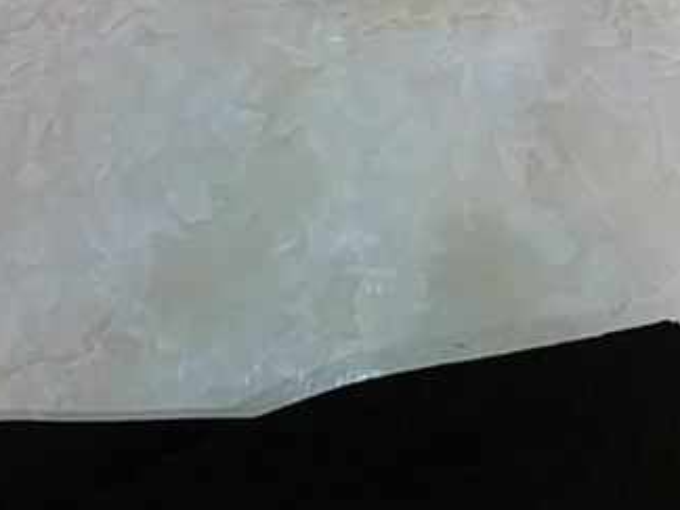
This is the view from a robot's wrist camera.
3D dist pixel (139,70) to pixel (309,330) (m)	0.140
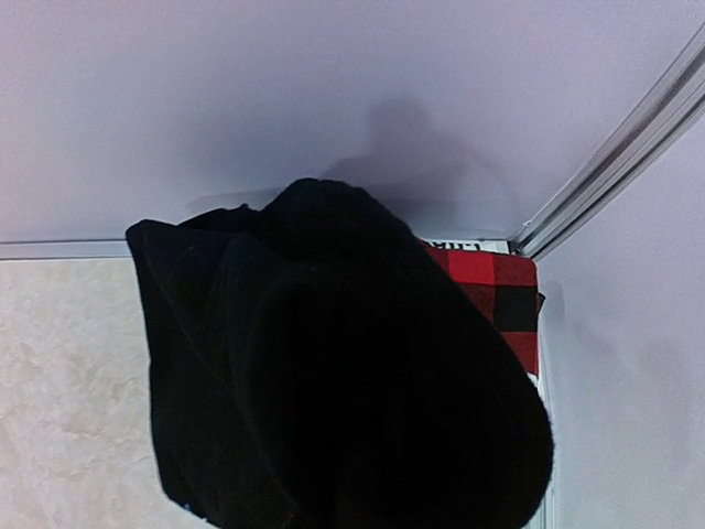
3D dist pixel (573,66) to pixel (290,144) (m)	0.200
